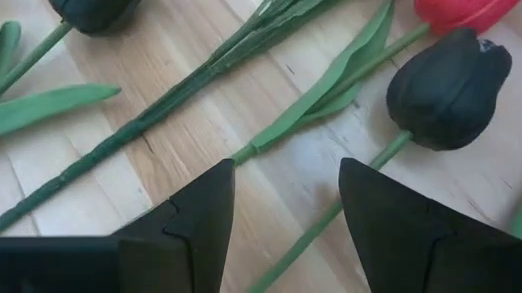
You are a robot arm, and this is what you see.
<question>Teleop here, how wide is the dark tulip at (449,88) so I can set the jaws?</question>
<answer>My estimate is 0.042 meters.</answer>
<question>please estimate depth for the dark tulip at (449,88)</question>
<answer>That's 0.108 meters.</answer>
